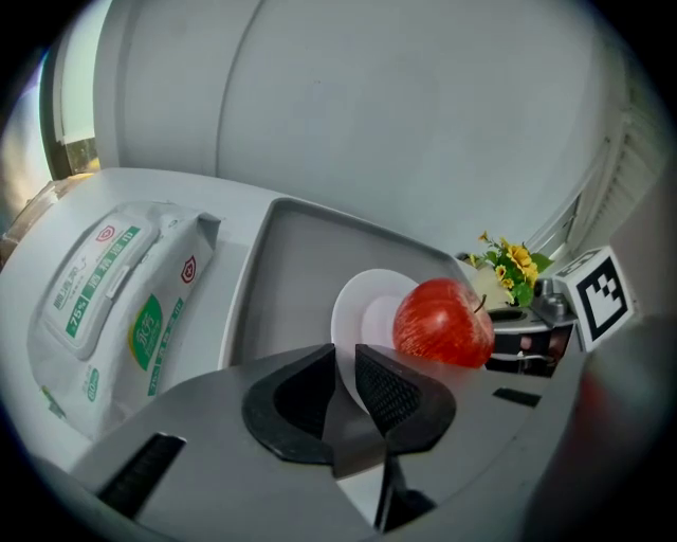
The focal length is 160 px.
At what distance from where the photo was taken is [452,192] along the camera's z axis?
0.427 meters

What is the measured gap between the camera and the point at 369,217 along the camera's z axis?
1.499 feet

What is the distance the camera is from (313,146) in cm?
28.8

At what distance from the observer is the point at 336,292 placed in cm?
15.4

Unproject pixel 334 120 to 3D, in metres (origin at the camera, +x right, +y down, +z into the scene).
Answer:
(-0.011, -0.300, 0.252)

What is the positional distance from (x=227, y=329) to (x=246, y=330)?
0.019 metres

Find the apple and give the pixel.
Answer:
(442,323)

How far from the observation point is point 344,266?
0.592 feet

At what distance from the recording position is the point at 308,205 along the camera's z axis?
8.08 inches

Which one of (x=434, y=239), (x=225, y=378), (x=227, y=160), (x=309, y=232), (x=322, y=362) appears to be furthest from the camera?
(x=434, y=239)

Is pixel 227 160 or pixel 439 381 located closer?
pixel 439 381

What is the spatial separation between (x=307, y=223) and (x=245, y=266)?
108mm

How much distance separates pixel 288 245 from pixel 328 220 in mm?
80

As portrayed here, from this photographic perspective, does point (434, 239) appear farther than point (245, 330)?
Yes

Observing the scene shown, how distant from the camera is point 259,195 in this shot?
0.223m

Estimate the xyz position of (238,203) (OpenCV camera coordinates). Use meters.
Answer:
(-0.143, -0.092, 0.193)

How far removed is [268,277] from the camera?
13.2 centimetres

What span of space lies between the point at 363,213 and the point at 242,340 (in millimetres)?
429
